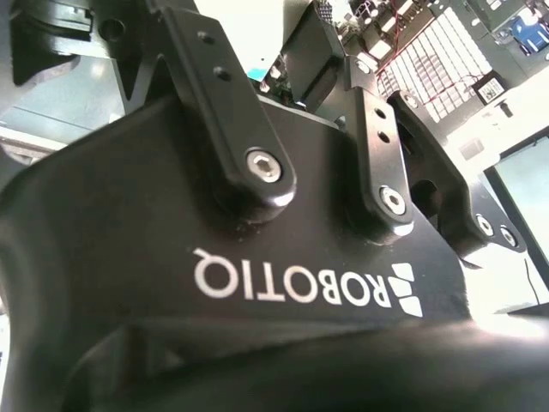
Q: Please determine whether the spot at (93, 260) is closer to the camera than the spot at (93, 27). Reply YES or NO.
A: YES
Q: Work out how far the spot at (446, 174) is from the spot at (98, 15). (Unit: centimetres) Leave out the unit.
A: 12.0
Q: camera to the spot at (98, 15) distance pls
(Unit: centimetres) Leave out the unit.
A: 10.3
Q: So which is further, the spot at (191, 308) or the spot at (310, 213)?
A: spot at (310, 213)
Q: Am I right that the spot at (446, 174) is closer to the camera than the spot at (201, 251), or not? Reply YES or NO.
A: NO
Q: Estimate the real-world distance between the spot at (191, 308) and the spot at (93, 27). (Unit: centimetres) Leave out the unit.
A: 10.0
